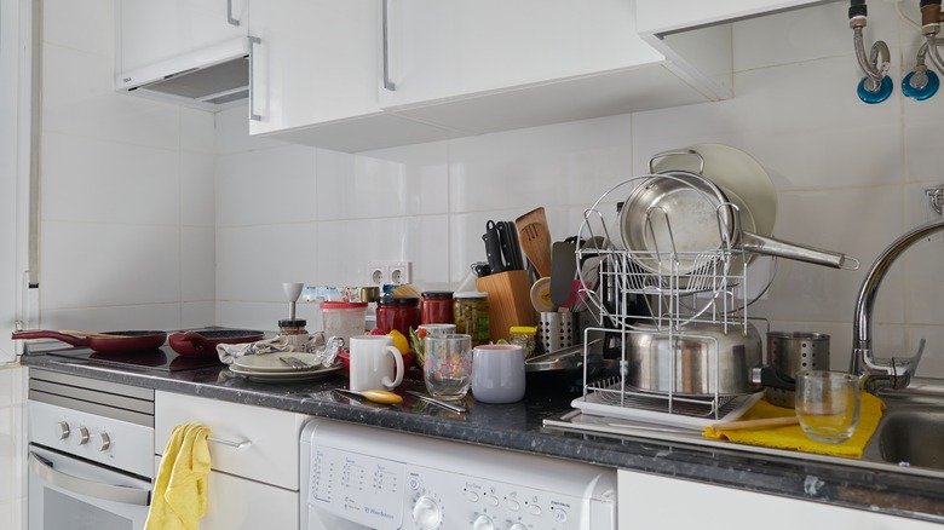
- Actual length of the stacked plate at pixel <281, 367>, please. Tell me briefly.
- Estimated 0.24 m.
- Estimate depth: the stainless steel pot at pixel <696, 359>. Tell me briefly.
- About 1.35 m from the camera.
